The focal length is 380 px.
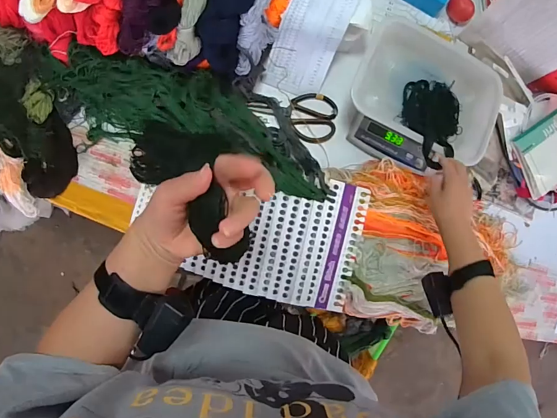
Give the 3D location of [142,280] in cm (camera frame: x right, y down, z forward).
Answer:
(-13.0, 7.1, 34.8)

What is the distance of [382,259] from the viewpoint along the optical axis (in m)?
0.723

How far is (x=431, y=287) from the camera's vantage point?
1.721 ft

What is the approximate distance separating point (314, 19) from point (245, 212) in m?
0.502

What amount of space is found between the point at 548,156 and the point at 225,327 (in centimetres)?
73.6

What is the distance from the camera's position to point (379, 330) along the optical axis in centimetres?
121.1

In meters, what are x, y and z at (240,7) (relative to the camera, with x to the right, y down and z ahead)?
(-0.061, -0.324, 0.554)

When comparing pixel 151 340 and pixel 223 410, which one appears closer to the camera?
pixel 223 410

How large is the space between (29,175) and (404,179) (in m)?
0.807

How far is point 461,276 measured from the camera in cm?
49.2

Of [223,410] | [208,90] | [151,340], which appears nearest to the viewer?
[223,410]

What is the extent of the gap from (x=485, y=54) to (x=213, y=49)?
0.616 m

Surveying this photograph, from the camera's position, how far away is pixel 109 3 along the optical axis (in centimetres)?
53.0

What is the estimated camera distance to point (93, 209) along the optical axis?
749 millimetres

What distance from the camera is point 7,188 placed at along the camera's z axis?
2.281ft

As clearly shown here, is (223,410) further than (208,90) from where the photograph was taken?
No

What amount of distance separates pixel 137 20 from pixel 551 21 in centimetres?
79.5

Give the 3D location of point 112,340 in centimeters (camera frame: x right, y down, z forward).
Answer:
(-16.5, 13.6, 34.2)

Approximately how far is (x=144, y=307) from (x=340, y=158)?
0.528 meters

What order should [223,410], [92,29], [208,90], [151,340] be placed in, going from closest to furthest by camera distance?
[223,410], [151,340], [92,29], [208,90]

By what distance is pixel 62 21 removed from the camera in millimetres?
561

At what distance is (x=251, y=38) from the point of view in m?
0.602
